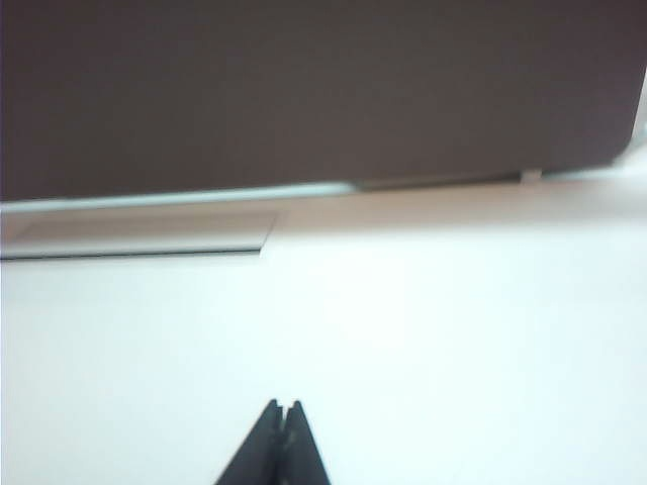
In camera coordinates, the point at (x=7, y=74) has a depth of 58 centimeters.
distance from the point at (x=327, y=126) to the point at (x=555, y=311) is roughly 33 centimeters
In camera coordinates, the point at (x=327, y=126) has a depth of 56 centimeters.
The photo places the point at (x=190, y=365) at a depth of 40 centimeters.
From where the picture was taken, the point at (x=119, y=110) is about 59 centimeters away.
Measured point to point, the point at (x=526, y=214) and the point at (x=119, y=110) are 51 centimeters apart.
The point at (x=555, y=311) sits 39 centimeters from the camera.
